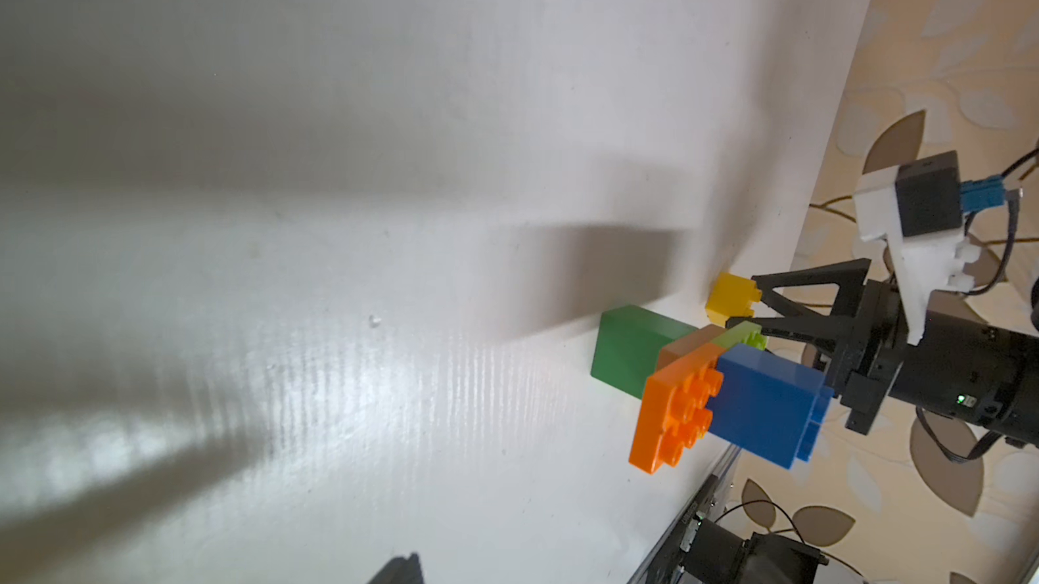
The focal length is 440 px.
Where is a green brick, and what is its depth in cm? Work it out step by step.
Position in the image: (633, 335)
Endpoints: (624, 391), (653, 312)
Size in pixels = sqrt((653 - 624)^2 + (391 - 312)^2) = 84 px
Physical size ≈ 3.9 cm
Distance = focal length * physical size / size in pixels = 440 * 3.9 / 84 = 20.4 cm
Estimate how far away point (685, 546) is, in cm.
50.3
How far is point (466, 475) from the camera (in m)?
0.161
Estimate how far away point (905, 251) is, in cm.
25.9
